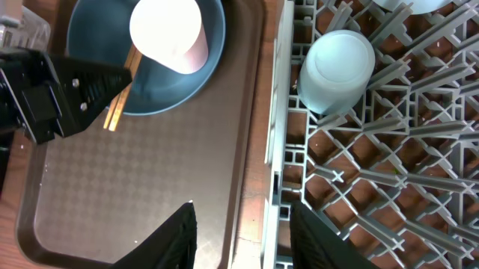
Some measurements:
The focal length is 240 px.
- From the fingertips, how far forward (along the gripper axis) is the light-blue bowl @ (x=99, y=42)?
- 28.3 cm
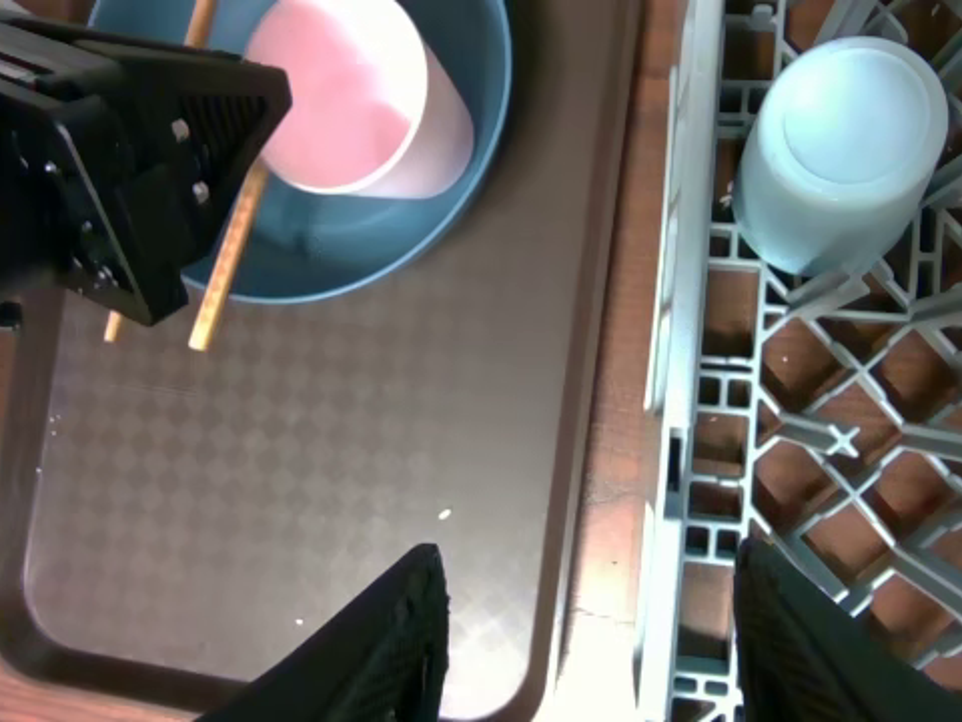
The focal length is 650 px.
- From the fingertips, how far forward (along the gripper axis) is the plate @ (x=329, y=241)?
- 24.6 cm
